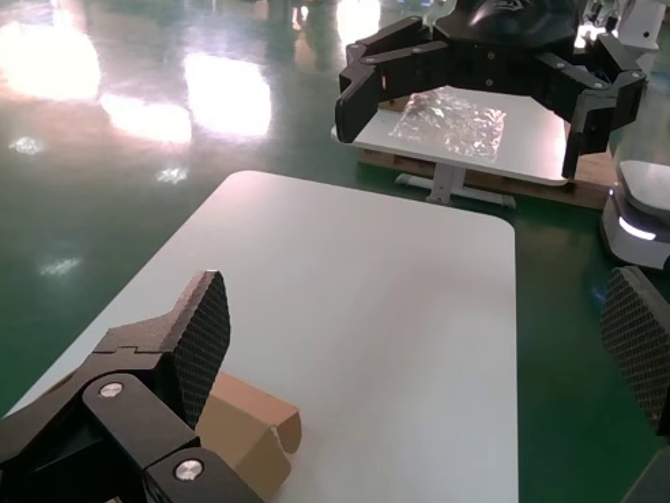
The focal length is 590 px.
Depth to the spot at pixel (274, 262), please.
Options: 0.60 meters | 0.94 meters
0.94 meters
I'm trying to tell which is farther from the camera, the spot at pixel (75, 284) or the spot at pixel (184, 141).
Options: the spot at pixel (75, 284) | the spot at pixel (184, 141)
the spot at pixel (184, 141)
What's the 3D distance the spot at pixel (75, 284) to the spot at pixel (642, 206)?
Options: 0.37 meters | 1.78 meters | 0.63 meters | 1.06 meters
1.78 meters
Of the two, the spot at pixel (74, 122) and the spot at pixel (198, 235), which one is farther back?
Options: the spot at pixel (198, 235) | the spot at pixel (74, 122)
the spot at pixel (74, 122)
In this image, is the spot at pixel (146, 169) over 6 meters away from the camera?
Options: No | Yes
No
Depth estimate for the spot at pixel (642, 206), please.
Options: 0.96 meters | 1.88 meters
1.88 meters
